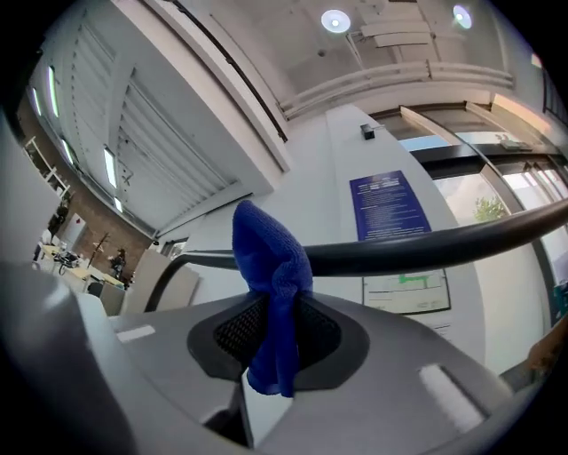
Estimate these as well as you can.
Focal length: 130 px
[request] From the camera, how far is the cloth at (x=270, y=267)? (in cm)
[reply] Approx. 10 centimetres
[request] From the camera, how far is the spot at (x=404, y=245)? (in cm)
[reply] Approx. 8 centimetres
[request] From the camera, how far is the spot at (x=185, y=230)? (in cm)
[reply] Approx. 258 centimetres
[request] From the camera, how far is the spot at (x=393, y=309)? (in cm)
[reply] Approx. 30 centimetres
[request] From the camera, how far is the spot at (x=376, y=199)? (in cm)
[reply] Approx. 54 centimetres
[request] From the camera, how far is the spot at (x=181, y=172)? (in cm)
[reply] Approx. 148 centimetres
